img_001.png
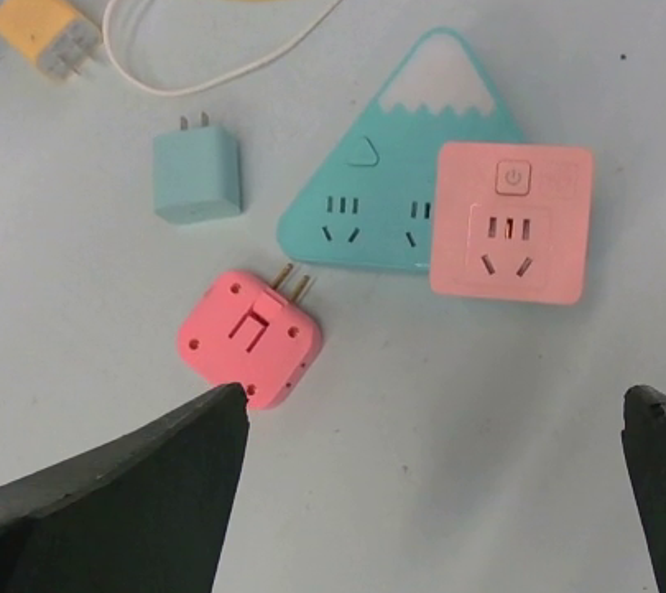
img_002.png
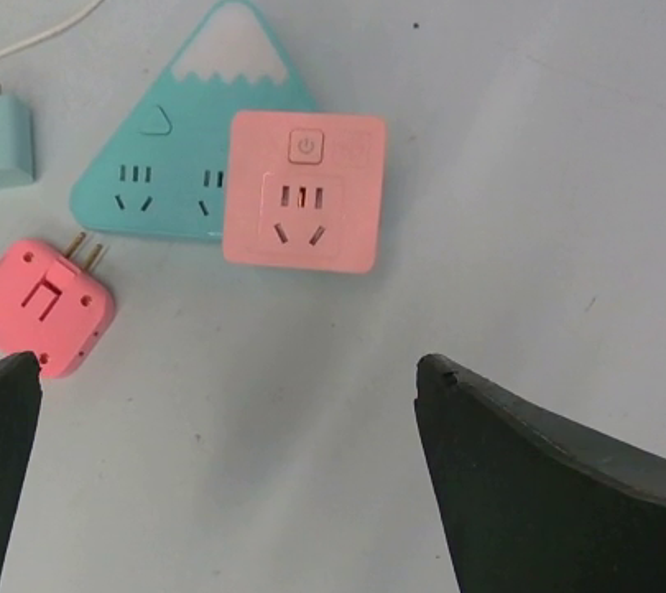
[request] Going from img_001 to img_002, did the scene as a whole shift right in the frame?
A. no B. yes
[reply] A. no
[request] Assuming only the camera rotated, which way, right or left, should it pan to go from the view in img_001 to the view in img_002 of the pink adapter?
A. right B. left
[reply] A. right
